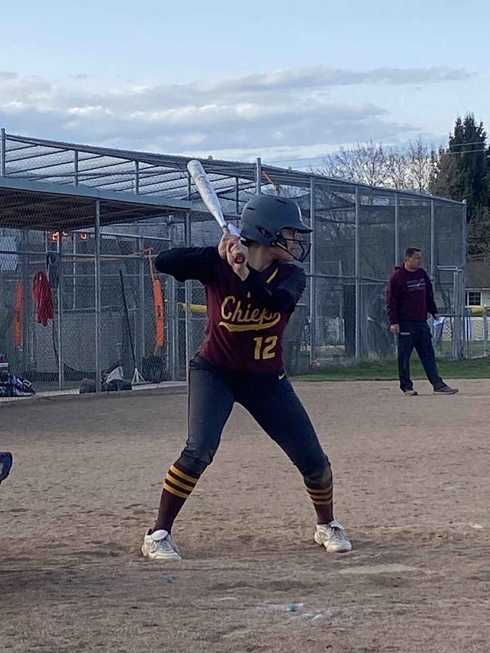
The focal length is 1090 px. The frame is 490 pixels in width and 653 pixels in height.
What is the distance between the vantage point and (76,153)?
20.8 m

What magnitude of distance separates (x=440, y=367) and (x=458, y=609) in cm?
1965

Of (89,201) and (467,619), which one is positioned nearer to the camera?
(467,619)

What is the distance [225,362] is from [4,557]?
151 centimetres

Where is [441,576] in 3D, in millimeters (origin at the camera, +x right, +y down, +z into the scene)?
(921, 1170, 5145)

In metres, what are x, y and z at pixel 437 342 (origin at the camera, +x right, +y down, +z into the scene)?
(4.97, 0.41, 28.15)

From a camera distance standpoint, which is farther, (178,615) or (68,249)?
(68,249)

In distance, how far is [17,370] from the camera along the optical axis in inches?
787

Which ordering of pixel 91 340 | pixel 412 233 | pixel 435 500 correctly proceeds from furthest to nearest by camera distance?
pixel 412 233 > pixel 91 340 > pixel 435 500

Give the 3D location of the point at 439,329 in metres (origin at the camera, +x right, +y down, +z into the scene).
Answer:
(5.01, 0.07, 28.03)

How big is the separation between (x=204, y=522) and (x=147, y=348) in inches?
575

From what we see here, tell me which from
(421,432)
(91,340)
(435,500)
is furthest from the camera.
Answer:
(91,340)

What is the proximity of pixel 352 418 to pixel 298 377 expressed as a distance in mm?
8801

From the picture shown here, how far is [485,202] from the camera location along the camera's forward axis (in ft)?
217

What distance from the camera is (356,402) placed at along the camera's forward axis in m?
14.9

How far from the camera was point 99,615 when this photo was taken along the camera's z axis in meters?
4.47

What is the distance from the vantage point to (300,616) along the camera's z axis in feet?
14.6

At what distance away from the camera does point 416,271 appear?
15.6m

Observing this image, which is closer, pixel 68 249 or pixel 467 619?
pixel 467 619

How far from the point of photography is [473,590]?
16.0 ft

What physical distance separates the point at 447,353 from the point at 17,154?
12.8 m

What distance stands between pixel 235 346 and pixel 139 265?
15576 mm

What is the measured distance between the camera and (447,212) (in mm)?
28280
